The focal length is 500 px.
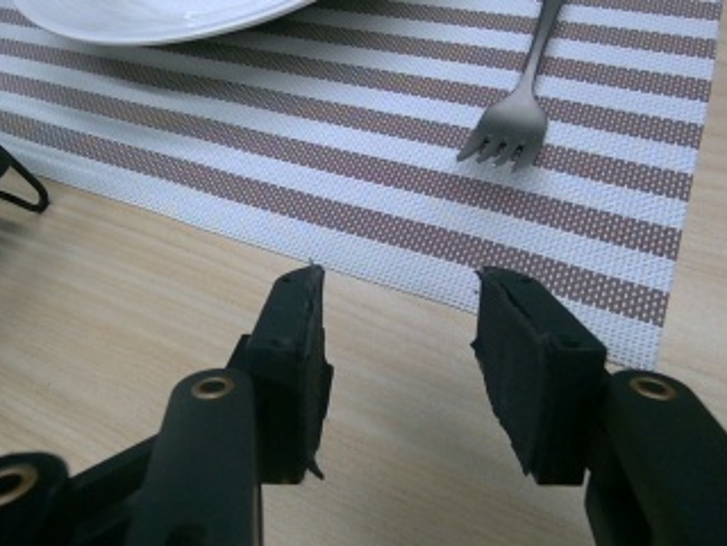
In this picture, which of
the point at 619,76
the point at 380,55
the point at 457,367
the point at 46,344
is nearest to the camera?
the point at 457,367

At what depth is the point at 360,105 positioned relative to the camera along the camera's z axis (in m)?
0.20

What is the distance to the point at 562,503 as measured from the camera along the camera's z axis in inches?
4.75

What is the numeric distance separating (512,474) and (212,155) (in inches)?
6.13

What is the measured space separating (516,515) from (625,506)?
6.4cm

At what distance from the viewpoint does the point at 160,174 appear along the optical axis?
196 millimetres

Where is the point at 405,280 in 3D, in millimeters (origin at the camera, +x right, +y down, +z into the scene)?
(13, 2, 157)

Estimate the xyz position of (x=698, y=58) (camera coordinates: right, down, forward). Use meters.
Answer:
(0.125, -0.080, 0.184)

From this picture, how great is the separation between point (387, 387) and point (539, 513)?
49mm

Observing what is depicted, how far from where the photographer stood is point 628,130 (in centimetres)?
17.2

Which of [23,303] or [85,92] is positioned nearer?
[23,303]

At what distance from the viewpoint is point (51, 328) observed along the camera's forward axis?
168 mm

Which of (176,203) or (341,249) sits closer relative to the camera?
(341,249)

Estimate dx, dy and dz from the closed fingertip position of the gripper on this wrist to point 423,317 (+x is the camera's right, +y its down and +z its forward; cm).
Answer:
(1.1, 0.7, 3.7)

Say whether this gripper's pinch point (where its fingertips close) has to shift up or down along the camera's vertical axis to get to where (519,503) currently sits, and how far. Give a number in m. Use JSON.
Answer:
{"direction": "down", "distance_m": 0.051}

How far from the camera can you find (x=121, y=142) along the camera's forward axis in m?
0.21

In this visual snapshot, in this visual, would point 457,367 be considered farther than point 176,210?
No

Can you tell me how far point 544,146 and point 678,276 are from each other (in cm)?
6.1

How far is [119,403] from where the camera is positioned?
5.93 inches

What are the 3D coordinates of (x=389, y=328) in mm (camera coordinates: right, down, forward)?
(8, 17, 150)

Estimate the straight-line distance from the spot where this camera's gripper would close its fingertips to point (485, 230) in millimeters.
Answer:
61

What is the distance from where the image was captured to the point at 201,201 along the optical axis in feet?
0.61

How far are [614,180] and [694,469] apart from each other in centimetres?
13.0

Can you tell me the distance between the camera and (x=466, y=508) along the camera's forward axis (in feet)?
0.40

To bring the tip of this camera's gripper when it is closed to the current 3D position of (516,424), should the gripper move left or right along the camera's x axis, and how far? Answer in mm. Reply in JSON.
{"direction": "right", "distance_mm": 18}

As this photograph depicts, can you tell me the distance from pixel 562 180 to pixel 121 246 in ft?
0.52

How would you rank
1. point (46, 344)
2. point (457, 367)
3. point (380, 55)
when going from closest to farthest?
point (457, 367)
point (46, 344)
point (380, 55)
